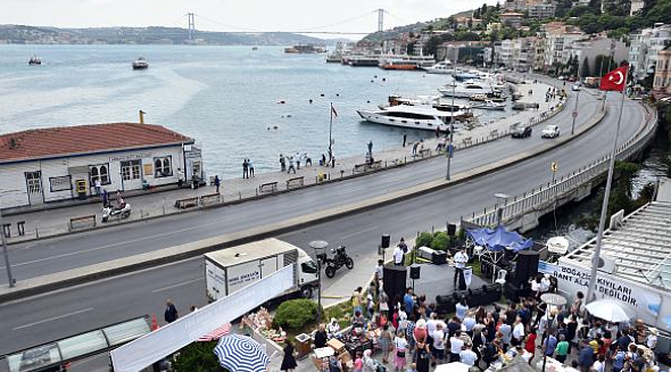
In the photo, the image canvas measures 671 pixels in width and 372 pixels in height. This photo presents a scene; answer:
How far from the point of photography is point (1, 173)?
91.3 ft

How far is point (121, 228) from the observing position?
87.9 ft

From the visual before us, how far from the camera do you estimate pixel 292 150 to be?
199ft

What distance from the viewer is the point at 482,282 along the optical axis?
62.9 feet

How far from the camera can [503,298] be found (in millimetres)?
18422

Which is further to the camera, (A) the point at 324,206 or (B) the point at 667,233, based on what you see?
(A) the point at 324,206

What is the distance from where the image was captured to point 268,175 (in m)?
39.4

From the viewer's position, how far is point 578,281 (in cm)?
1711

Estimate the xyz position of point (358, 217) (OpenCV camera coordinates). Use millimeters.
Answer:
(1392, 1901, 29281)

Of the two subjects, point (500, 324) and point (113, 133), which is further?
point (113, 133)

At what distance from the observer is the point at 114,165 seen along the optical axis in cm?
3141

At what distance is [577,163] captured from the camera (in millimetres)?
42683

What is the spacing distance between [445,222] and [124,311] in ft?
57.7

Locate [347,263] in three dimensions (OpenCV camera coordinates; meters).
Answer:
(0.54, 3.47, 22.02)

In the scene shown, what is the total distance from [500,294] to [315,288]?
7126mm

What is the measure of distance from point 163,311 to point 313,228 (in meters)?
10.9

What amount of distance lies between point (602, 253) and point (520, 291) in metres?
4.83

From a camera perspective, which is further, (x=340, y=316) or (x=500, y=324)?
(x=340, y=316)

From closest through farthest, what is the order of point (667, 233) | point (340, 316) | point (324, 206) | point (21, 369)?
point (21, 369)
point (340, 316)
point (667, 233)
point (324, 206)

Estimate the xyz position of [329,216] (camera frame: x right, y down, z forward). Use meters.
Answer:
(-0.37, 1.79, 28.54)

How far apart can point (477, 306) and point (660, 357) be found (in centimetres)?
546

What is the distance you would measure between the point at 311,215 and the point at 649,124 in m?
50.9

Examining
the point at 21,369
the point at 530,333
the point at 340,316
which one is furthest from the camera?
the point at 340,316
